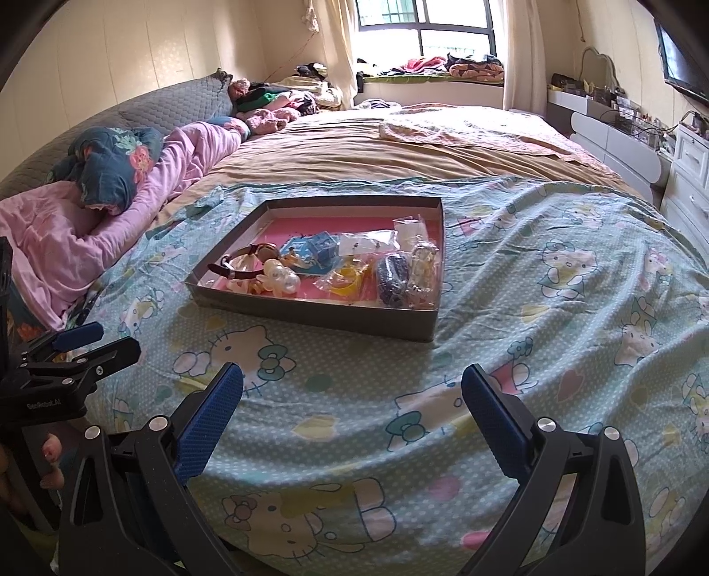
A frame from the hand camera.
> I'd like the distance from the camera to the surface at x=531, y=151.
About 60.2 cm
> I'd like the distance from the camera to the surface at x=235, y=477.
About 15.9 cm
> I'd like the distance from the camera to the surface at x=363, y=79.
About 215.7 cm
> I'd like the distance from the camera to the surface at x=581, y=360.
About 16.7 cm
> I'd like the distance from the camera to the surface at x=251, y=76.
About 194.2 cm
